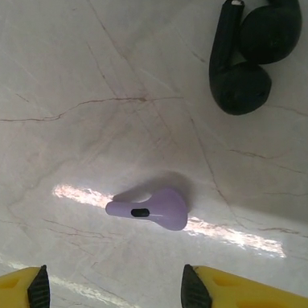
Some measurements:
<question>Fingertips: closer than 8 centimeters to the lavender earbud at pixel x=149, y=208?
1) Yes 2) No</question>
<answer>1</answer>
